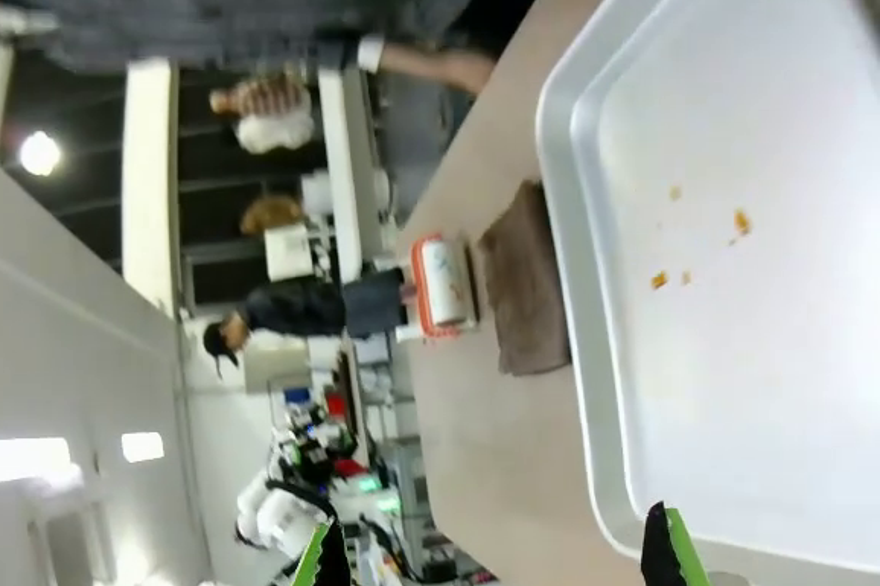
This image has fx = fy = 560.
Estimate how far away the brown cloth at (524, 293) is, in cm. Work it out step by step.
Physical span ~ 16.6 cm
Edges: (509, 207), (538, 372)
Span in the image = sqrt((538 - 509)**2 + (372 - 207)**2) = 168 px
Distance = focal length * physical span / span in the image = 560 * 16.6 / 168 = 55.3 cm
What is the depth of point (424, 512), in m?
2.343
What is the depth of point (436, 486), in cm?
104.0
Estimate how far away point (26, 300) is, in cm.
262.3
